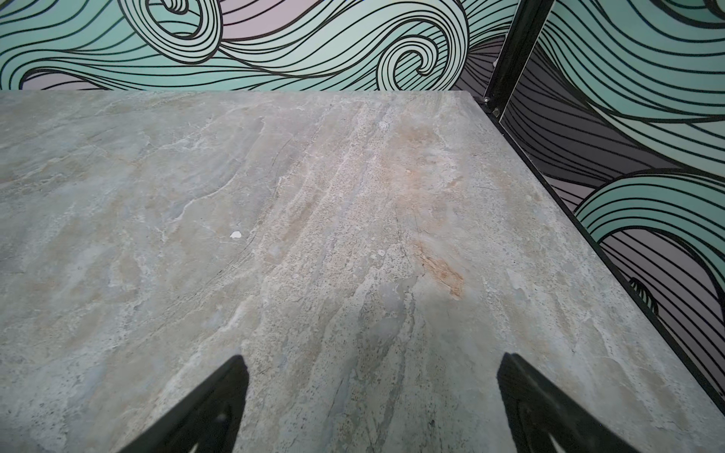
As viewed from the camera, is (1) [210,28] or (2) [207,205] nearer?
(2) [207,205]

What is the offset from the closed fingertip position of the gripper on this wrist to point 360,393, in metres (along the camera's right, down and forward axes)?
(-0.007, 0.044, 0.057)

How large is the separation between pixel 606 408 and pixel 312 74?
46.5 cm

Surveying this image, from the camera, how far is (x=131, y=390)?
0.144 m

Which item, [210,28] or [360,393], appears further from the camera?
[210,28]

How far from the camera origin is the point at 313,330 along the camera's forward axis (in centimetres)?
17.2

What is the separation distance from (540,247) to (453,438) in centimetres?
16.6

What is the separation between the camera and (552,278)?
0.209 m

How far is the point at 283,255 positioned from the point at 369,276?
0.072 m

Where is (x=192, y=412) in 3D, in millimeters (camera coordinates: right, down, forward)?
(-47, 46, 66)

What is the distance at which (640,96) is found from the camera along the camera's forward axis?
0.251 meters

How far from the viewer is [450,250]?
0.220 metres

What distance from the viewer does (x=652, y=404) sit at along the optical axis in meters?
0.158

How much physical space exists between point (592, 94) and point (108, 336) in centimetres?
48.8

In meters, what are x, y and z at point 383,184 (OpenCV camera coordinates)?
(0.011, -0.038, 0.266)

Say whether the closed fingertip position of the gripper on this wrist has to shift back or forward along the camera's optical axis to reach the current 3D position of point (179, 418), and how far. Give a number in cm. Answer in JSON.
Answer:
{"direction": "back", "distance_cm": 3.0}

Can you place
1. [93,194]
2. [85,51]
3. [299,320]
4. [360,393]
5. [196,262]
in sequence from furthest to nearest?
[85,51] → [93,194] → [196,262] → [299,320] → [360,393]

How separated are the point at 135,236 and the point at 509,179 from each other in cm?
35.8

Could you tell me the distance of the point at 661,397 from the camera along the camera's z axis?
16.1cm

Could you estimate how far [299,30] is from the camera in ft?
1.161

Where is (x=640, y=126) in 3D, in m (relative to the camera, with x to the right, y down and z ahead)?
(0.265, -0.090, 0.252)

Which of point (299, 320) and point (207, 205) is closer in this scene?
point (299, 320)

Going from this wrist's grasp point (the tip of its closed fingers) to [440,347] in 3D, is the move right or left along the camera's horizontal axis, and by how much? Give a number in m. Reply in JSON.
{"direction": "right", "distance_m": 0.047}

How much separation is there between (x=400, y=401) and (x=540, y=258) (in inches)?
6.41

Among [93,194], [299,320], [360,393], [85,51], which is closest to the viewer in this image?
[360,393]

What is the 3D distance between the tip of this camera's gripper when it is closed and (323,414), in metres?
0.076

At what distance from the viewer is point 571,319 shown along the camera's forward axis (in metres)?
0.189
